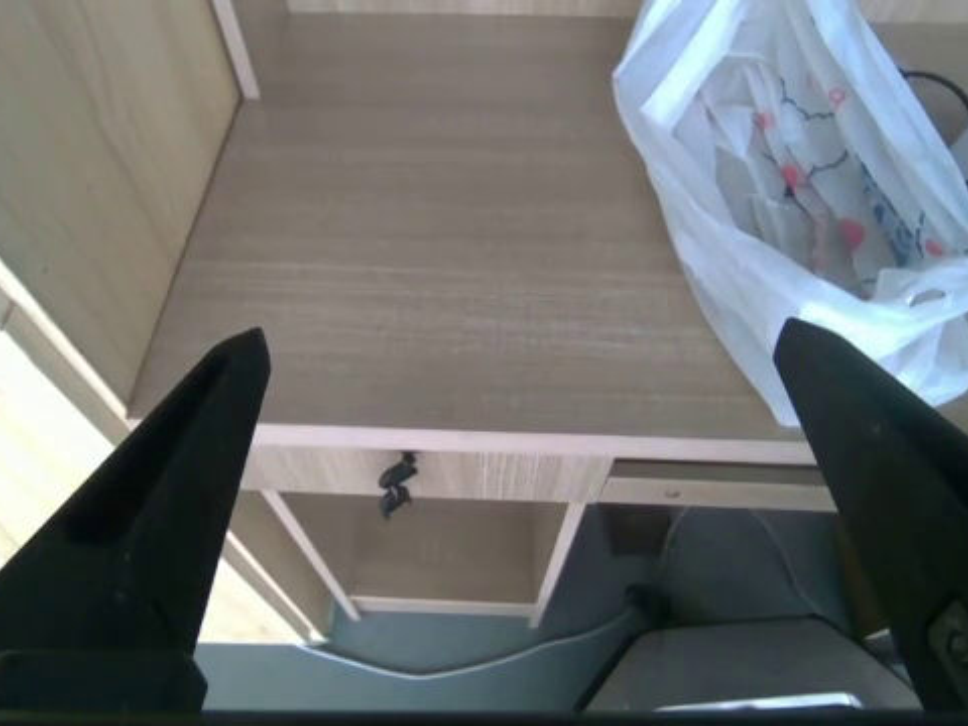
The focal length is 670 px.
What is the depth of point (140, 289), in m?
0.433
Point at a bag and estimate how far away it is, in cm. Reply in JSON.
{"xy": [823, 220], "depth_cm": 50.1}
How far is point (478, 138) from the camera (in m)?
0.567
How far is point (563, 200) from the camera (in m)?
0.526
